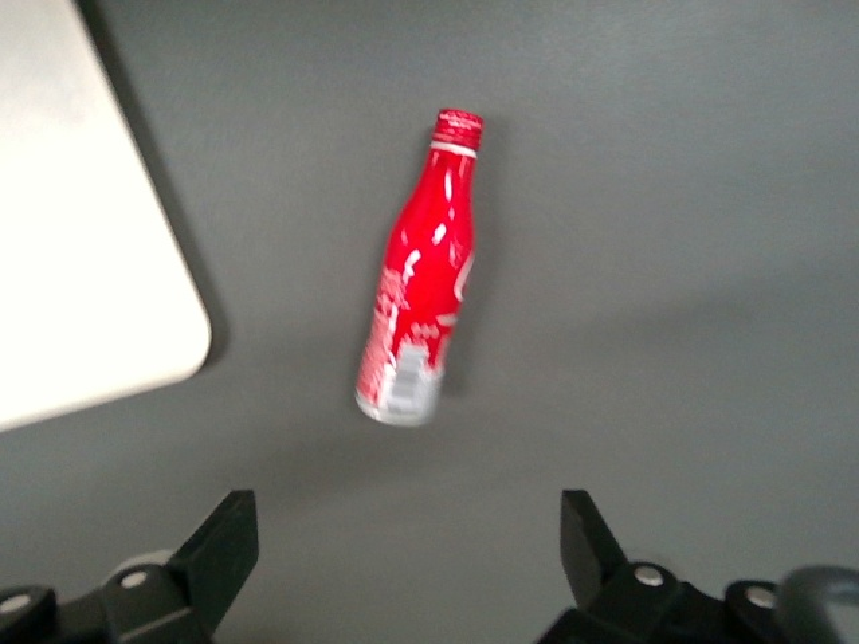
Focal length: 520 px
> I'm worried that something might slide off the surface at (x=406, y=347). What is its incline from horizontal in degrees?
6 degrees
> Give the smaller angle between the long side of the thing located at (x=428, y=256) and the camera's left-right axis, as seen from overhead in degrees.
77 degrees
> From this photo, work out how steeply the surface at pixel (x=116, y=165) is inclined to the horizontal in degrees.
2 degrees
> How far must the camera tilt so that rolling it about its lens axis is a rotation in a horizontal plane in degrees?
14 degrees
